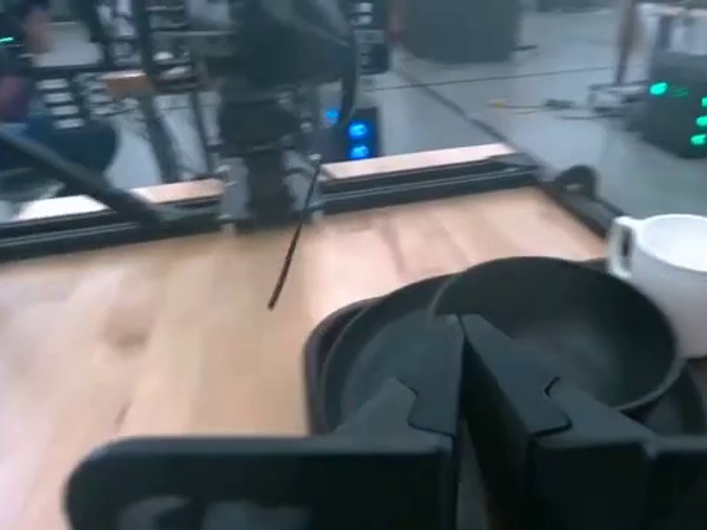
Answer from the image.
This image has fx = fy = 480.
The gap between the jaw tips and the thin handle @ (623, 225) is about 0.345 meters.
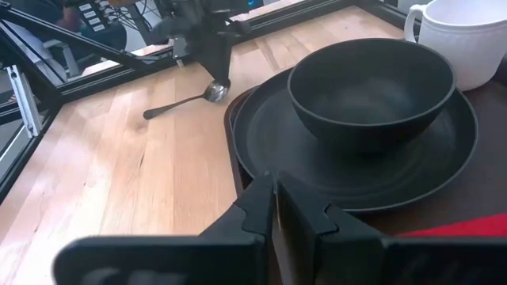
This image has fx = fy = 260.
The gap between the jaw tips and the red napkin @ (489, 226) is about 0.202 meters.
